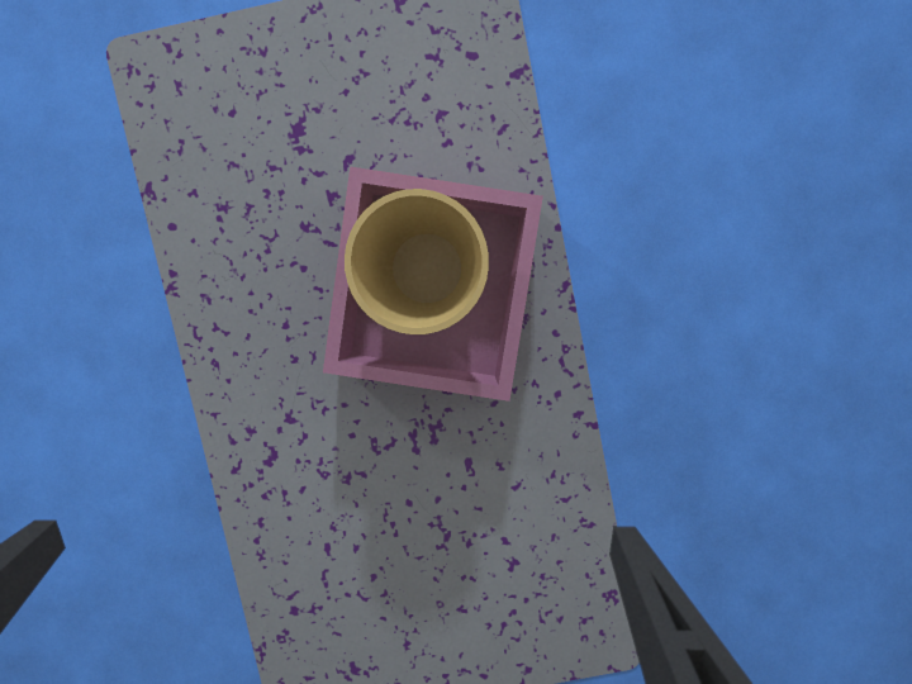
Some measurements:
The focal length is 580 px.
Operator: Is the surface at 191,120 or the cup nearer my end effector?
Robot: cup
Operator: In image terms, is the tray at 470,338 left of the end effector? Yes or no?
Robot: no
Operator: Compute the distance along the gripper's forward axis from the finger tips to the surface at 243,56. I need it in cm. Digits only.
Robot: 28.8
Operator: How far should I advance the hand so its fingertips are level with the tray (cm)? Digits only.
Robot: 23.3
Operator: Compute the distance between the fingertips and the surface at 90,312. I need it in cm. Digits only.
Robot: 31.9
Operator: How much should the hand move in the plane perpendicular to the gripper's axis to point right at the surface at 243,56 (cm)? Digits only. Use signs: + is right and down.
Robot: (-10.3, -9.4)
